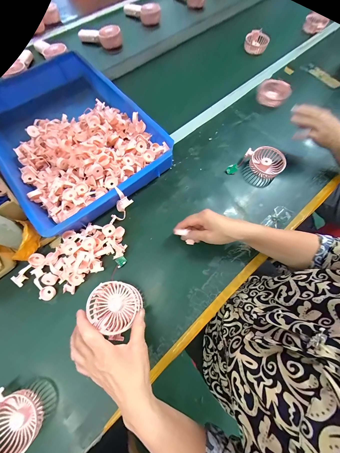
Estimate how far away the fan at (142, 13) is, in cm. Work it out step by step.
Opposite edges: (124, 12), (160, 10)
Real size ≈ 15.8 cm
Size in the image = sqrt((160 - 124)^2 + (12 - 10)^2) = 36 px
Focal length ≈ 180 px
Distance from the camera = focal length * real size / size in the image = 180 * 15.8 / 36 = 79.0 cm
